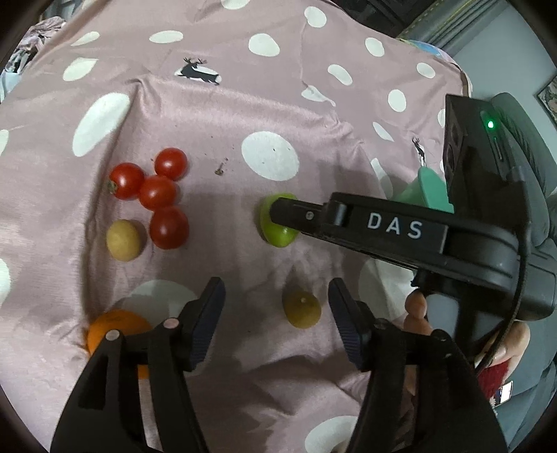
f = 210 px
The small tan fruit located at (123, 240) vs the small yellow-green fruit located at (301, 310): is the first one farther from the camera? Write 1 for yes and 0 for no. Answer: 0
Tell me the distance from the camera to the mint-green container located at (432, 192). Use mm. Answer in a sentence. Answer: Measured from the camera, the mint-green container located at (432, 192) is 200 mm away.
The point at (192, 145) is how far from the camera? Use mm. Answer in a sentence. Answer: The estimated depth of the point at (192, 145) from the camera is 176 mm.
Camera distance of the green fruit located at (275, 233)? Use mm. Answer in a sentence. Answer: The distance from the camera to the green fruit located at (275, 233) is 148 mm.
